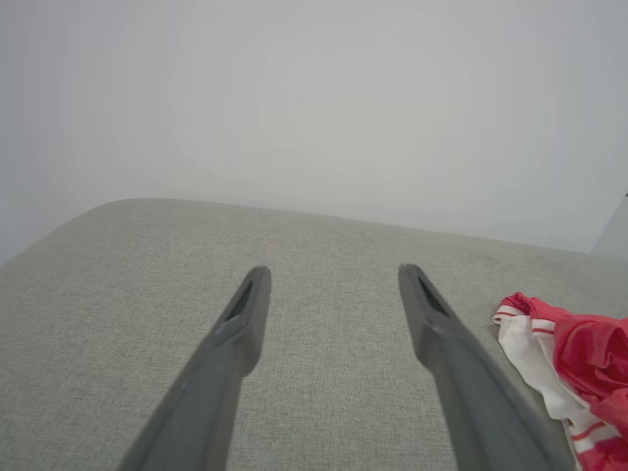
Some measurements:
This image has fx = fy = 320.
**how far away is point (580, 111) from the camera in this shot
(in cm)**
58.8

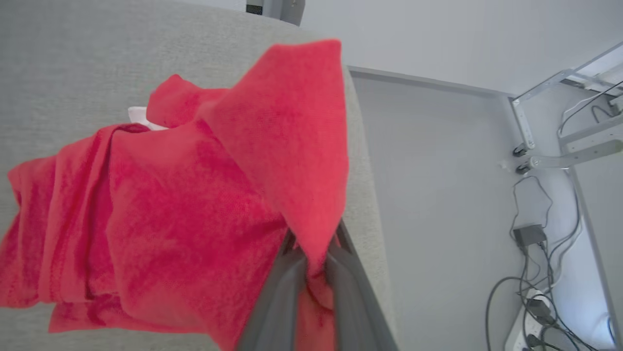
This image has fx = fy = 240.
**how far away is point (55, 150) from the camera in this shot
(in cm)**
19.4

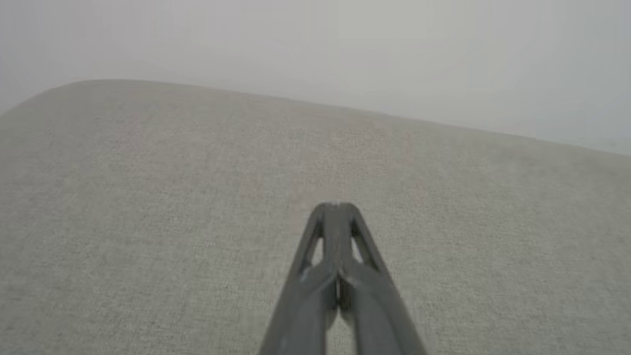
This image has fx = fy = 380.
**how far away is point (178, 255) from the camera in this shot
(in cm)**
24.9

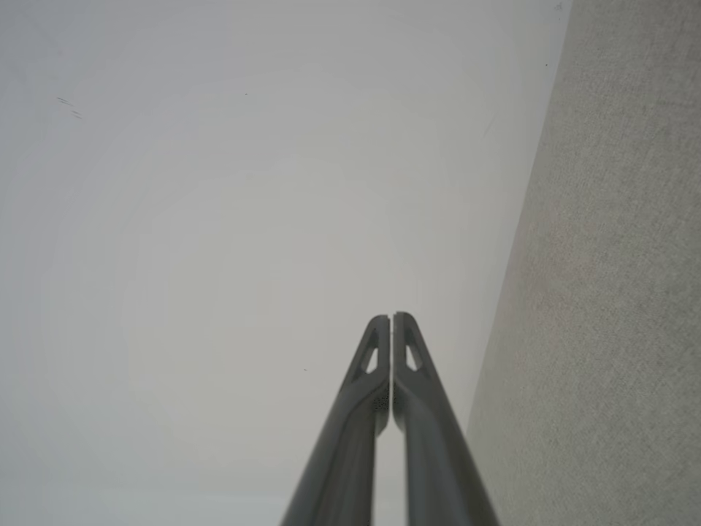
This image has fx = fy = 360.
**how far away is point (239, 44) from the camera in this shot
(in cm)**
52.2

